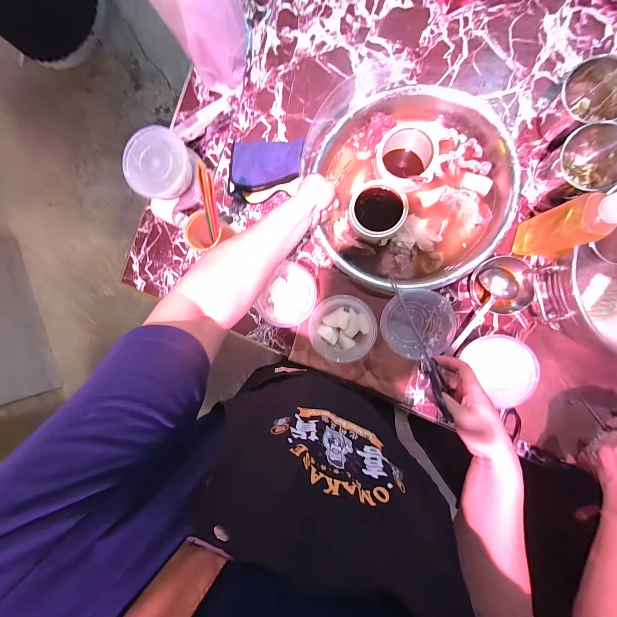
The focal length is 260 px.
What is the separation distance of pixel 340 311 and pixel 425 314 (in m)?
0.185

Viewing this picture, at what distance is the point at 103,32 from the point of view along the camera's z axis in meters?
1.537

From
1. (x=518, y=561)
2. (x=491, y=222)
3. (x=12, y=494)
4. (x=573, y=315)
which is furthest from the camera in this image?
(x=491, y=222)

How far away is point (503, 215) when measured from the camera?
561 millimetres

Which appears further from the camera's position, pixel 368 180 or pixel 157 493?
pixel 368 180

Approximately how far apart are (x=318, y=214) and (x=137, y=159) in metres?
0.404

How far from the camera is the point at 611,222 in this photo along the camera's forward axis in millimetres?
373

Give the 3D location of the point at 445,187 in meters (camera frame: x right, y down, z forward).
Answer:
(0.310, -0.274, 0.595)

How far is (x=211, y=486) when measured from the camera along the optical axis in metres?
0.203

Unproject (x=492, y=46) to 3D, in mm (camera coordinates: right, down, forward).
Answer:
(393, -560, 561)

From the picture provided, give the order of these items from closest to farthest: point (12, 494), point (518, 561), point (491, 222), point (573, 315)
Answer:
1. point (12, 494)
2. point (518, 561)
3. point (573, 315)
4. point (491, 222)

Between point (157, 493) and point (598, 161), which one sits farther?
point (598, 161)

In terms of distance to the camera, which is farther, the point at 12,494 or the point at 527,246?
the point at 527,246

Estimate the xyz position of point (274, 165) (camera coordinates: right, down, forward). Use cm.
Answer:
(-7.6, -32.0, 58.9)

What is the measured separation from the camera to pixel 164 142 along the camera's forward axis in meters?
0.538

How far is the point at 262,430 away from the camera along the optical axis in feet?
0.957

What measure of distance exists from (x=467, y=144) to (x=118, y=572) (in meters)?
0.819

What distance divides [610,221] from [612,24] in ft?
1.705

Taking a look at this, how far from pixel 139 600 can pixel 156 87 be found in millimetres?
2230

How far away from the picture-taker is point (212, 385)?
1.420 metres

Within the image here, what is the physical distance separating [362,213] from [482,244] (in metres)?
0.276

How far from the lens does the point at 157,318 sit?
11.47 inches

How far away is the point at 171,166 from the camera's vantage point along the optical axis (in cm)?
53.8
